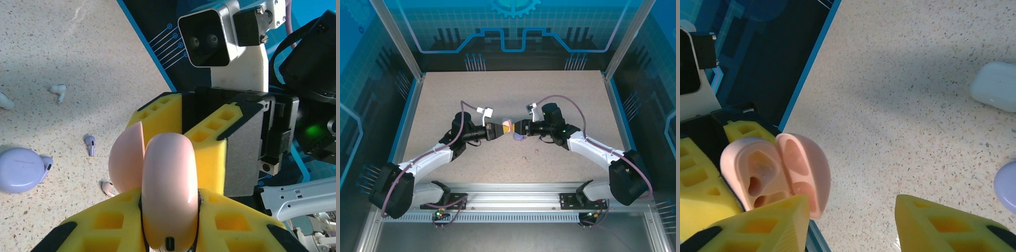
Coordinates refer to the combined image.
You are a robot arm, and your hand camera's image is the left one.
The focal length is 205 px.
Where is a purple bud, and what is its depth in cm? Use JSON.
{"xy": [90, 145], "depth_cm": 31.3}
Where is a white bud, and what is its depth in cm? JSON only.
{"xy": [59, 93], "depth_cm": 31.3}
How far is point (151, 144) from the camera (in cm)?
7.8
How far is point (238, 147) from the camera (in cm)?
11.1
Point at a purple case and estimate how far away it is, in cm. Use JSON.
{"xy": [21, 169], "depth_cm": 21.3}
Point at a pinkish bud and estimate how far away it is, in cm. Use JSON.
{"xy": [107, 187], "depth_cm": 30.5}
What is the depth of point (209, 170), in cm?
10.7
